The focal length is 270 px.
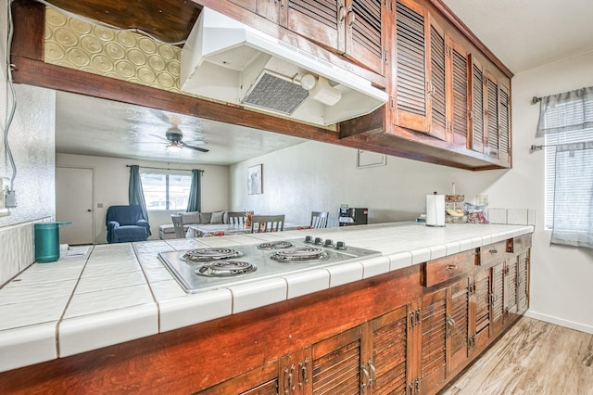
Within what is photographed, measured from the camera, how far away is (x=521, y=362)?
5.94ft

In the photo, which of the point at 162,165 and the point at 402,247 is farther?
the point at 162,165

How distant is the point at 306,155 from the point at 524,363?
12.6ft

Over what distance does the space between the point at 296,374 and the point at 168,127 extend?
4142mm

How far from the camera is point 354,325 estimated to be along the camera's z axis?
3.24 feet

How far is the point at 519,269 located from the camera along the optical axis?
2.30 meters

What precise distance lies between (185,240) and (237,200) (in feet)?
20.5

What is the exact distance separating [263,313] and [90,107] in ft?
12.3

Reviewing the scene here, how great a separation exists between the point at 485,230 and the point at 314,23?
1.93 m

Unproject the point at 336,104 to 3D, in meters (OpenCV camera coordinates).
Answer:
(0.22, -0.50, 1.44)

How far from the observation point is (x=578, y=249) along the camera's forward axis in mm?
2264

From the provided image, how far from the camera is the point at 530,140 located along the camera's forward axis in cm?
251

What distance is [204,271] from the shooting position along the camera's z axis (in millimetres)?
795

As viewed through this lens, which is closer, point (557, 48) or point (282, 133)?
point (282, 133)

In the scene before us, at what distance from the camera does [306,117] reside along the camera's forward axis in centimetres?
145

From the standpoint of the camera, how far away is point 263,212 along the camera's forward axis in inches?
247

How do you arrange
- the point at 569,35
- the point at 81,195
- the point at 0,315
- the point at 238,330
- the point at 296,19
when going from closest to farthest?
the point at 0,315 → the point at 238,330 → the point at 296,19 → the point at 569,35 → the point at 81,195

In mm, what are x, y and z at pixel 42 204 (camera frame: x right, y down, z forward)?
(-1131, 31, 1187)

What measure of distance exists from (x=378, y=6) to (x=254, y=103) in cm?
77

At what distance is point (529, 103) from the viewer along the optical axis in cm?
252

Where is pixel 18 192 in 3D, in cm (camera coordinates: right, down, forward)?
(-91, -2, 87)

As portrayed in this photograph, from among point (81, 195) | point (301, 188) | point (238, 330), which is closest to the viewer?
point (238, 330)

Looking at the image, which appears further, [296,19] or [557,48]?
[557,48]
